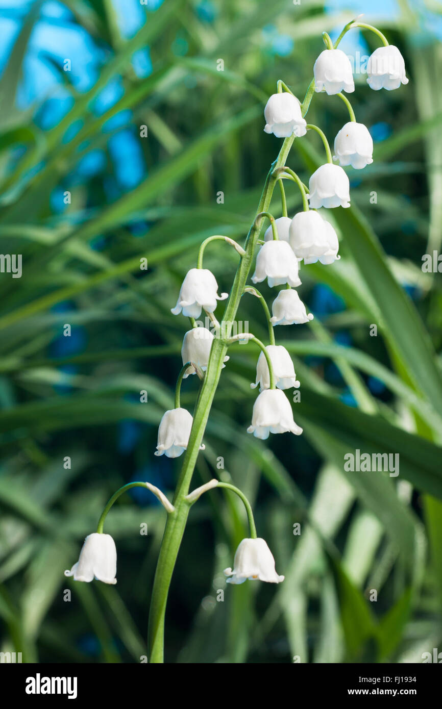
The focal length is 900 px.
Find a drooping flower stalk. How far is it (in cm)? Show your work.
Position in the image: (284, 307)
Edges: (149, 660), (363, 25)
Apparent size = √((363 - 149)² + (660 - 25)²) = 670 px
Actual size ≈ 10.4 cm
Depth = focal length · actual size / apparent size = 900 · 10.4 / 670 = 14.0 cm
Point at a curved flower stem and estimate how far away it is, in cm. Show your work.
Position in the image: (199, 428)
Edges: (152, 662), (289, 139)
Apparent size = √((289 - 152)² + (662 - 139)²) = 541 px
Actual size ≈ 8.0 cm
Depth = focal length · actual size / apparent size = 900 · 8.0 / 541 = 13.3 cm
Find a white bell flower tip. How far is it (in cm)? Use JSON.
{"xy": [253, 563], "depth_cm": 14.4}
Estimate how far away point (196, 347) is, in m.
0.142
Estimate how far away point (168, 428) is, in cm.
14.7
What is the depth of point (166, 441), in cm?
14.6
